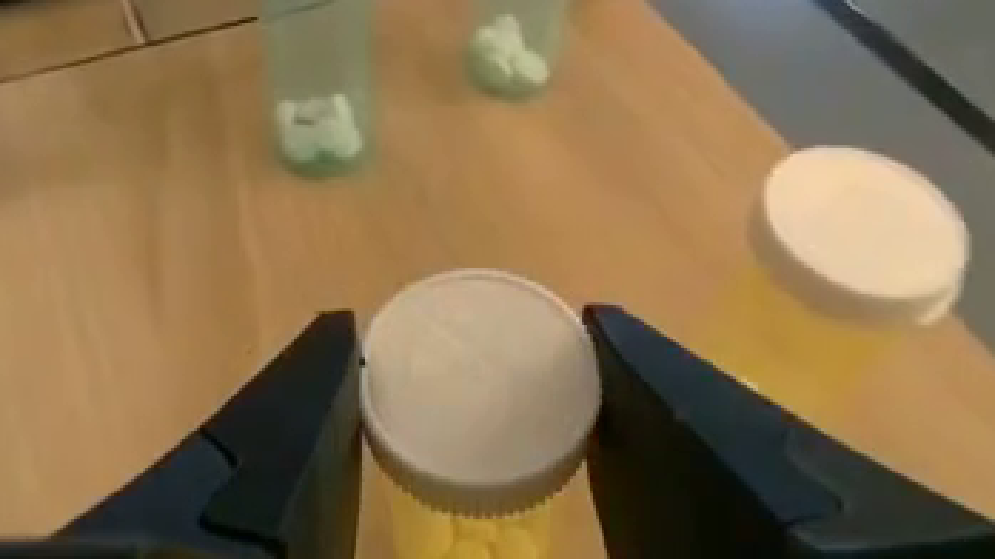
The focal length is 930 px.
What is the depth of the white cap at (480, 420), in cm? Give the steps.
Actual span ≈ 2.6 cm
Opposite edges: (480, 272), (480, 514)
Span in pixels = 514 - 272 = 242 px
Depth = focal length · actual span / span in pixels = 930 · 2.6 / 242 = 10.0 cm
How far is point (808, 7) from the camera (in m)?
1.839
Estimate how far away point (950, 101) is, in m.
1.667
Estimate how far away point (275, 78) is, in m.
0.193
